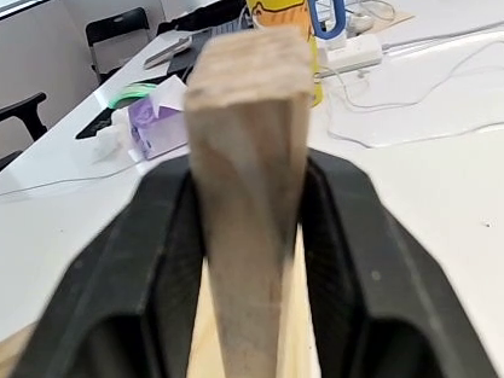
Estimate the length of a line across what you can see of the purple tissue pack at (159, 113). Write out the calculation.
Actual size ≈ 9.0 cm
Endpoints: (149, 93), (177, 147)
Size in pixels = √((177 − 149)² + (147 − 93)²) = 61 px
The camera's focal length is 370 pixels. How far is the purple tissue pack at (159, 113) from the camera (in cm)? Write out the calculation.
Depth = focal length × actual size ÷ size in pixels = 370 × 9.0 ÷ 61 = 54.6 cm
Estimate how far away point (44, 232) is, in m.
0.473
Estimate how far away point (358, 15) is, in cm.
67.5
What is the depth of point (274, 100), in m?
0.069
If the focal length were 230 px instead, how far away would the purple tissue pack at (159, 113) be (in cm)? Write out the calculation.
Depth = focal length × actual size ÷ size in pixels = 230 × 9.0 ÷ 61 = 33.9 cm
